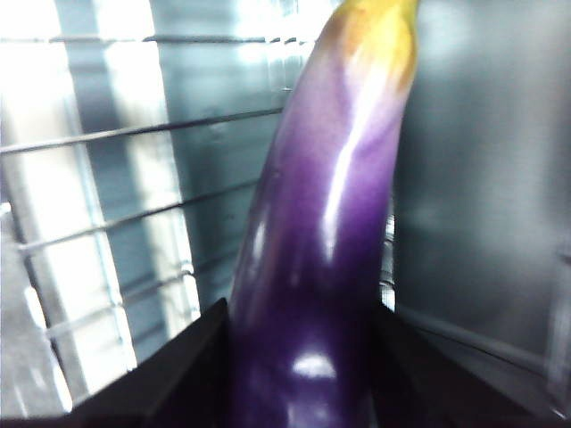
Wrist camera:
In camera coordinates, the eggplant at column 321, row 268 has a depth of 8.9 cm.
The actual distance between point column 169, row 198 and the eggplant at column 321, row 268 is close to 12.7 cm.
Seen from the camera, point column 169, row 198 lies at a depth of 19.6 cm.
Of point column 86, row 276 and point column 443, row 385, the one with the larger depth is point column 86, row 276.
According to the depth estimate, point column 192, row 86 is 19.1 cm from the camera.
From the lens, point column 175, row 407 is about 7.5 cm away.
